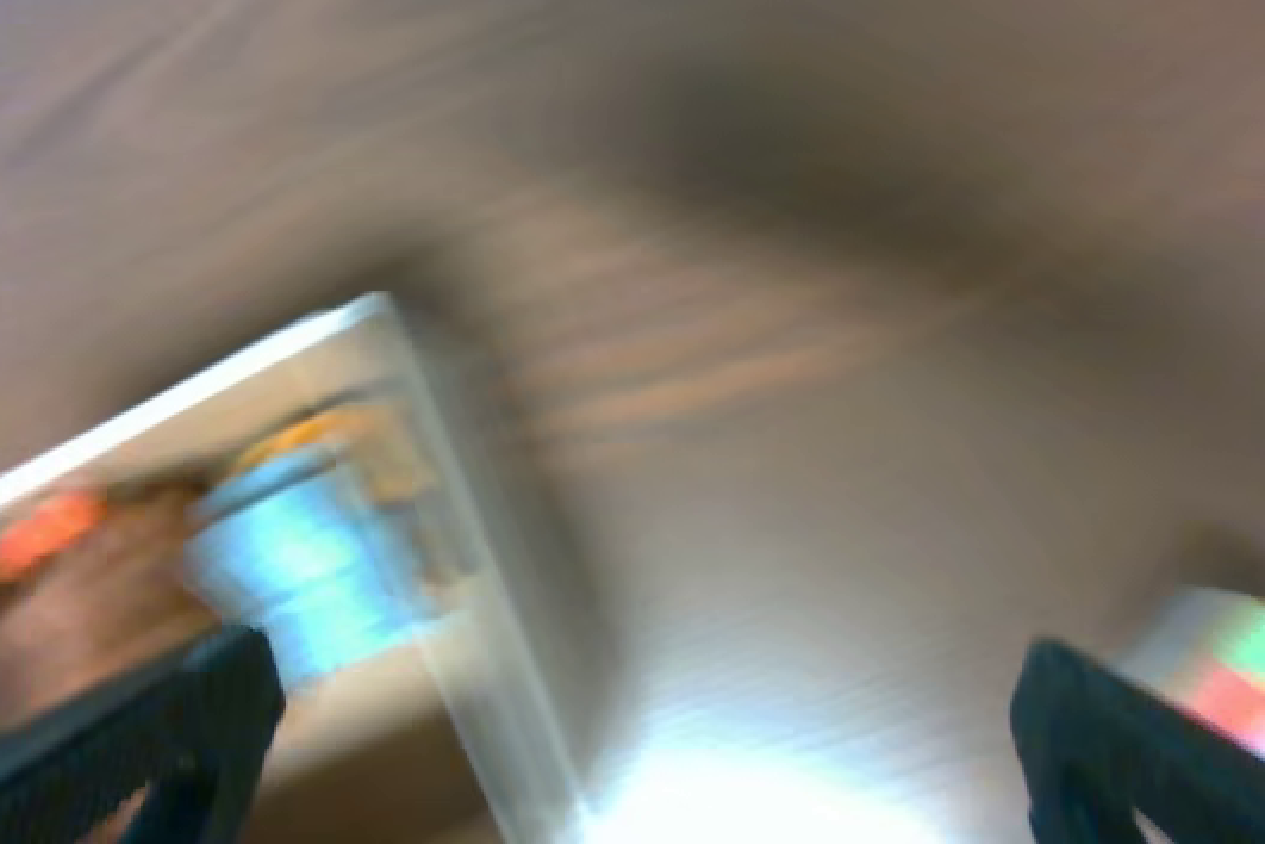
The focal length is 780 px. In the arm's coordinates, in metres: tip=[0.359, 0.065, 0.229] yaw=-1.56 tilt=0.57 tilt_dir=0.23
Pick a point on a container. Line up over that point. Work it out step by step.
Container: pixel (394, 463)
Going straight down, the gripper lands at: (711, 563)
Error right in the image ≈ -0.122 m
Error up in the image ≈ 0.039 m
Image right, in the arm's axes = (cos(yaw), sin(yaw)) = (cos(-1.56), sin(-1.56)) = (0.011, -1.000)
Image up, in the arm's axes = (-sin(yaw), cos(yaw)) = (1.000, 0.011)
Move = error right × image right + error up × image up = -0.122 × (0.011, -1.000) + 0.039 × (1.000, 0.011) = (0.038, 0.122) m
Goal = tip + move = (0.359, 0.065) + (0.038, 0.122) = (0.397, 0.187) m
Length of the move = √(0.038² + 0.122²) = 0.128 m
Lined up before moving (within 0.02 m)? 0.128 ≥ 0.02, so no
